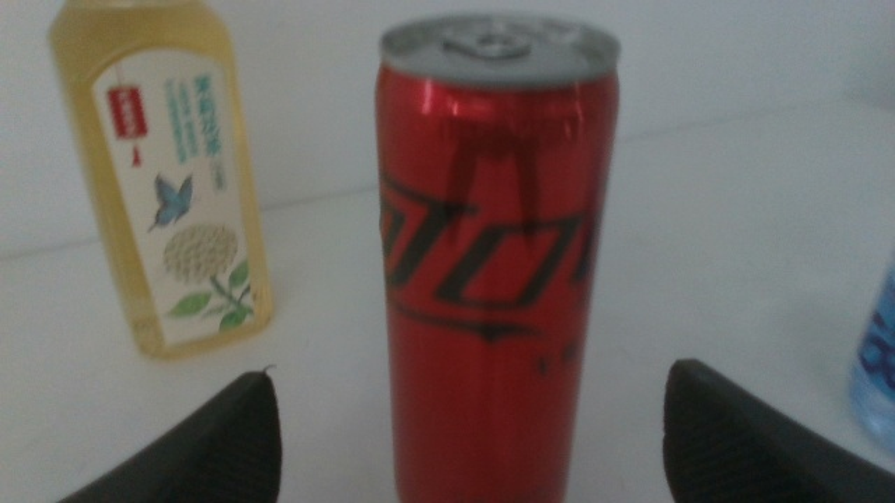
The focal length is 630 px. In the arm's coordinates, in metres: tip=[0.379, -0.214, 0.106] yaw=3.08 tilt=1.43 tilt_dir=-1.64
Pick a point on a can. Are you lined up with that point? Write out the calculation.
Can: at (498, 252)
Where the gripper would land if it went straight down: below the picture
Gap right in the picture: about 0.007 m
Gap up in the picture: about 0.042 m
Picture right, in the arm's axes = (cos(yaw), sin(yaw)) = (cos(3.08), sin(3.08)) = (-0.998, 0.062)
Picture up, in the arm's axes = (-sin(yaw), cos(yaw)) = (-0.062, -0.998)
Move = gap right * picture right + gap up * picture up = 0.007 * (-0.998, 0.062) + 0.042 * (-0.062, -0.998) = (-0.010, -0.041) m
Target = tip + move = (0.379, -0.214) + (-0.010, -0.041) = (0.369, -0.255) m
Distance to move = sqrt((-0.010)^2 + (-0.041)^2) = 0.042 m
Lined up (within 0.02 m)? 0.042 >= 0.02, so no
